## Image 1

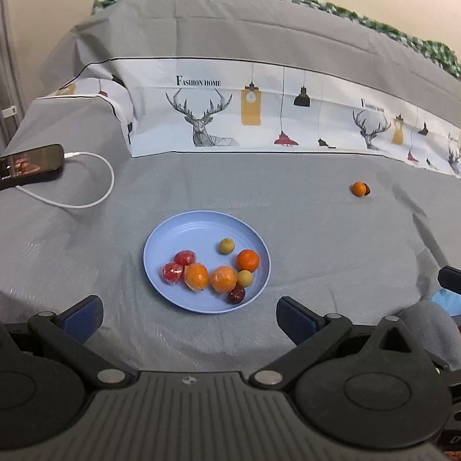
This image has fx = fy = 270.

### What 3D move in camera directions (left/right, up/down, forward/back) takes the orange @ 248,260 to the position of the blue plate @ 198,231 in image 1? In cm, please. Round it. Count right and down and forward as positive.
[-8, -5, 6]

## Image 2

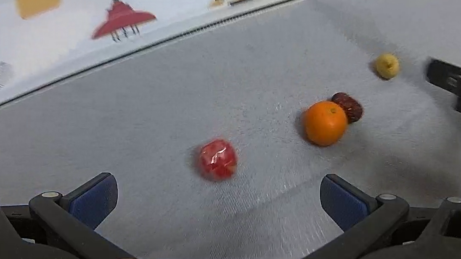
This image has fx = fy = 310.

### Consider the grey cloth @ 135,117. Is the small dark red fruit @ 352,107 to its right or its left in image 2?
right

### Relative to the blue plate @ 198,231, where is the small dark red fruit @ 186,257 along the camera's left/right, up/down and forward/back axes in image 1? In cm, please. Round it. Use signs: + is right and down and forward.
[-2, 4, -7]

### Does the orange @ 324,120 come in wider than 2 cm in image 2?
yes

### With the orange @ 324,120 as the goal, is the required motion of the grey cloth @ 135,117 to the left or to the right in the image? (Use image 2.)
right

